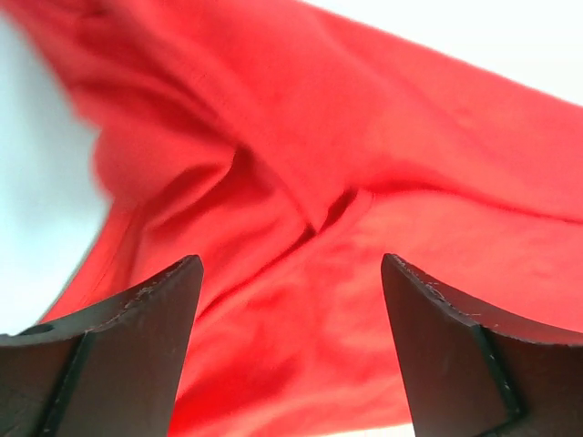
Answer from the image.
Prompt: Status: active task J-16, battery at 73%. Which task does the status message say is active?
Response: The active task is J-16.

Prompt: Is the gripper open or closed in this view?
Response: It is open.

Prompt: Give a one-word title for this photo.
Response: Fabric

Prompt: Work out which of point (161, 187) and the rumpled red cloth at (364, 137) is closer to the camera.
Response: Point (161, 187)

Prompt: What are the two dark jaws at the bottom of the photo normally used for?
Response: Gripping and picking things up

